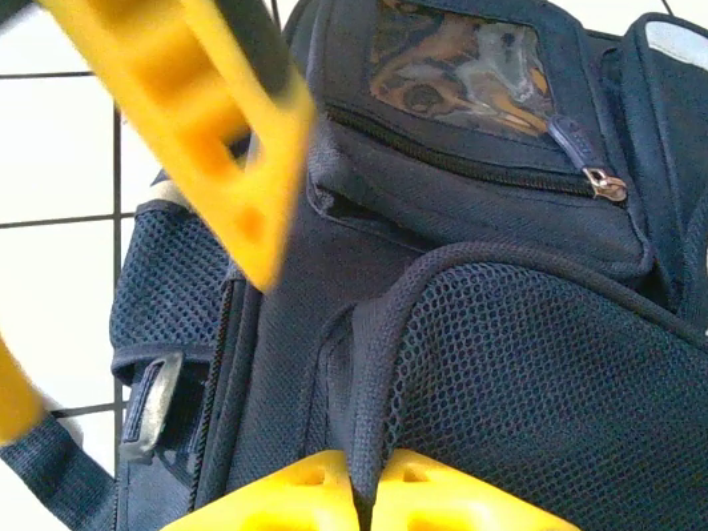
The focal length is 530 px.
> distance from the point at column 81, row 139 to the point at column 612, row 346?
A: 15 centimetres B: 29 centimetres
B: 29 centimetres
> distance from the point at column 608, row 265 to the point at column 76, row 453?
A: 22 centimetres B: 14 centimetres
A: 22 centimetres
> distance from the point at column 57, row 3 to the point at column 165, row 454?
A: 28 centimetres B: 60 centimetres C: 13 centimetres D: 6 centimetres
C: 13 centimetres
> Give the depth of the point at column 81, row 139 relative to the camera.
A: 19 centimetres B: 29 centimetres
B: 29 centimetres
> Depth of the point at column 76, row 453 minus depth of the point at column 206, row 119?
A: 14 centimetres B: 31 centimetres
A: 14 centimetres
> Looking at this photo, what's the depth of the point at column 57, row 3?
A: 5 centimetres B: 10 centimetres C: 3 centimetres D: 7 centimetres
D: 7 centimetres
